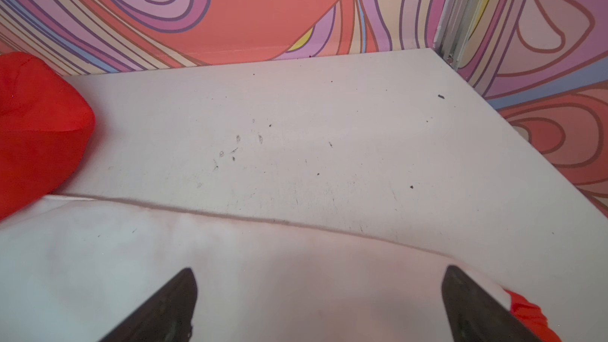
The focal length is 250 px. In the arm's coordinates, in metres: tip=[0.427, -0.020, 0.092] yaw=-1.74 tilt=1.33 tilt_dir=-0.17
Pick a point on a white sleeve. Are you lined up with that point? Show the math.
White sleeve: pixel (90, 262)
Spot straight below the gripper: (322, 341)
Gap right in the image ≈ -0.159 m
Gap up in the image ≈ 0.038 m
Image right, in the arm's axes = (cos(yaw), sin(yaw)) = (cos(-1.74), sin(-1.74)) = (-0.168, -0.986)
Image up, in the arm's axes = (-sin(yaw), cos(yaw)) = (0.986, -0.168)
Move = gap right * image right + gap up * image up = -0.159 * (-0.168, -0.986) + 0.038 * (0.986, -0.168) = (0.064, 0.150) m
New position = tip + move = (0.427, -0.020) + (0.064, 0.150) = (0.491, 0.130) m
Distance to move = sqrt(0.064^2 + 0.150^2) = 0.163 m
Lined up (within 0.02 m)? 0.163 >= 0.02, so no
